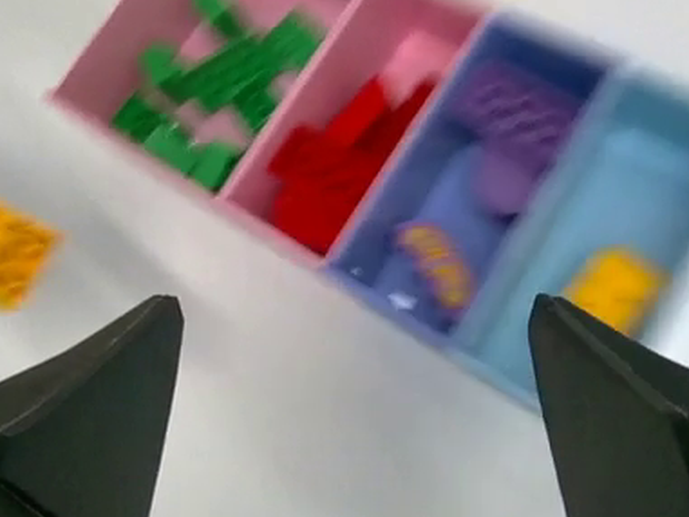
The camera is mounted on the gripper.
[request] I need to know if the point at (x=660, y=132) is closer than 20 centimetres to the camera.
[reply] no
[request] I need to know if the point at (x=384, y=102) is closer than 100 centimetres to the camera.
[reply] yes
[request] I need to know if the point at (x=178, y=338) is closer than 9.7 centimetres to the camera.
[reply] no
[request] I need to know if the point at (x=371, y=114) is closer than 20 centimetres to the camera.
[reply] no
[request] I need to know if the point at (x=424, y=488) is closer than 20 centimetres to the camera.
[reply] no
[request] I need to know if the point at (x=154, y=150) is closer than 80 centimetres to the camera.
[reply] yes
